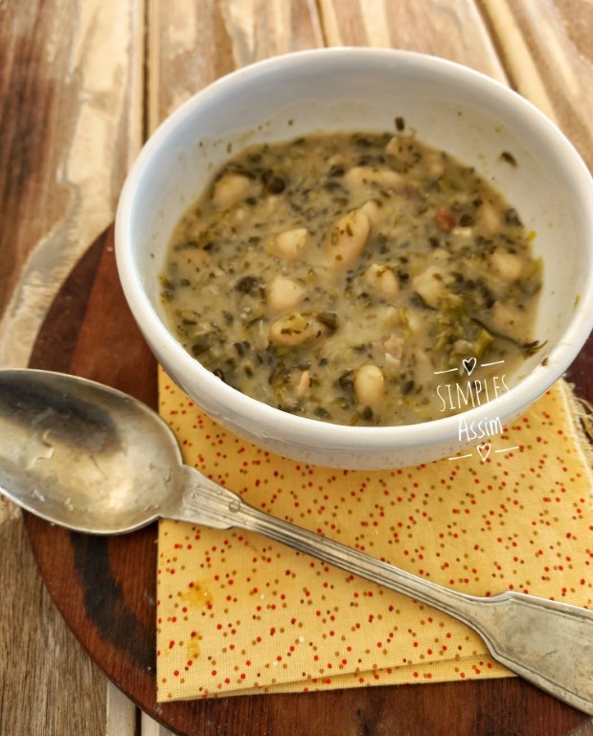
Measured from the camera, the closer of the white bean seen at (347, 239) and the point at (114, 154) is the white bean seen at (347, 239).
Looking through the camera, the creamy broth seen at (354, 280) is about 26.3 cm away.
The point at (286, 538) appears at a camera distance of 23.8 cm.
